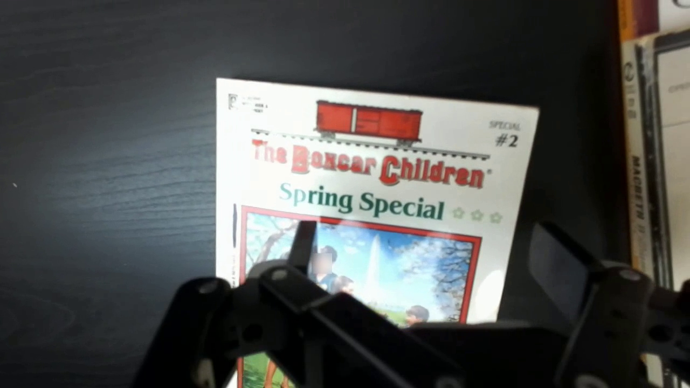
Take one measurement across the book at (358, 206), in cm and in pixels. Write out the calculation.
True span: about 14.1 cm
Opposite edges: (216, 193), (515, 221)
Span in the image = sqrt((515 - 216)^2 + (221 - 193)^2) = 300 px
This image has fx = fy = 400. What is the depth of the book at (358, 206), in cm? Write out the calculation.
Depth = focal length * true span / span in the image = 400 * 14.1 / 300 = 18.8 cm
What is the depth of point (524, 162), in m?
0.17
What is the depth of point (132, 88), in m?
0.19
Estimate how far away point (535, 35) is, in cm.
15.9
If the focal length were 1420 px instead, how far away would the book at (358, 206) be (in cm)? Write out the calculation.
Depth = focal length * true span / span in the image = 1420 * 14.1 / 300 = 66.7 cm
